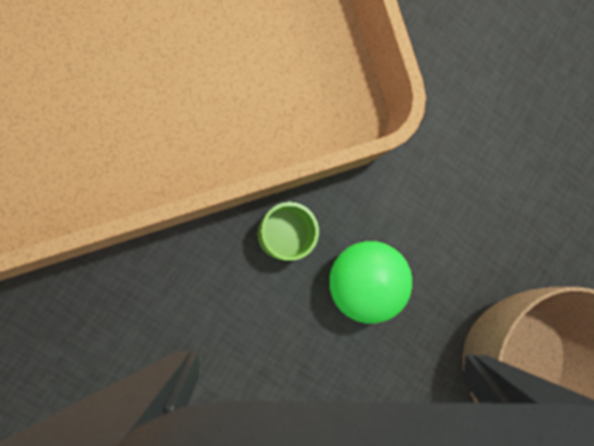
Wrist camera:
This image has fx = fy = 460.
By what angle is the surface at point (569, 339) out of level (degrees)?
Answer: 65
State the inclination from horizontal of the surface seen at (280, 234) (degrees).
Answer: 0
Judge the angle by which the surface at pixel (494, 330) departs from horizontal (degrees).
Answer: 85
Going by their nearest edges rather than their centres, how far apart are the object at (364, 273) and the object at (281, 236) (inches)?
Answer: 0.7
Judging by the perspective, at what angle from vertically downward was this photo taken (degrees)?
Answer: 12
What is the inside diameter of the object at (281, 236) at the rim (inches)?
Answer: 1.3
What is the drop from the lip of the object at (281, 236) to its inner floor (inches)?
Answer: 0.9
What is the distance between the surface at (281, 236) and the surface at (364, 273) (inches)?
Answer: 2.5
